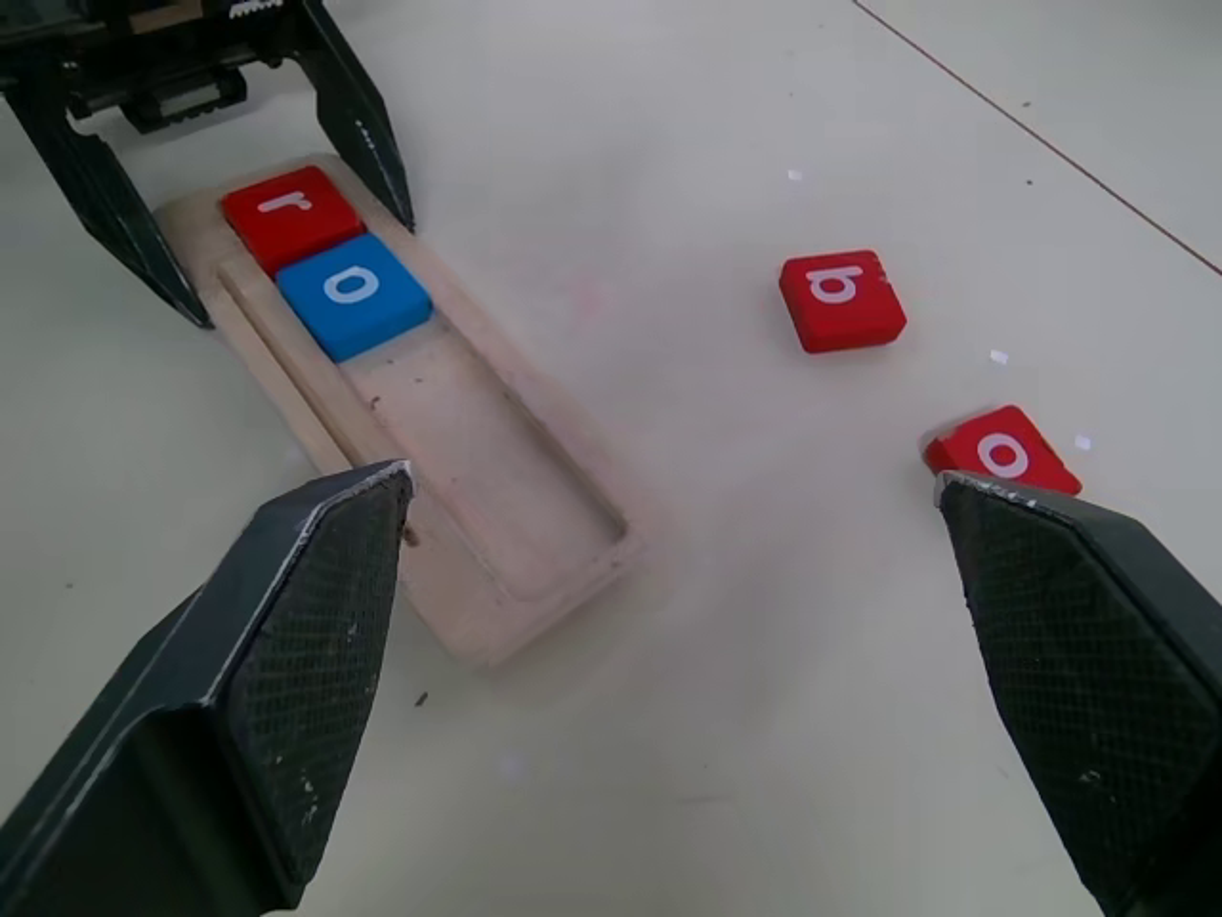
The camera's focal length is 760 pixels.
**Question:** vertically in the picture, does the wooden tray located at <524, 520> go down or up to reach the red letter block located at <842, 300>?
**Answer:** Up

**Question:** From what you can see on screen, is the wooden tray located at <524, 520> up or down from the small blue square located at <354, 295>?
**Answer:** Down

**Question:** Answer right or left: where is the small blue square located at <354, 295> relative to the red letter block located at <842, 300> in the photo?
**Answer:** Left

**Question:** Please say whether the wooden tray located at <524, 520> appears left or right of the red letter block located at <842, 300> in the photo.
**Answer:** Left

**Question:** Compared with 20 millimeters, is the small blue square located at <354, 295> wider?
**Answer:** Yes

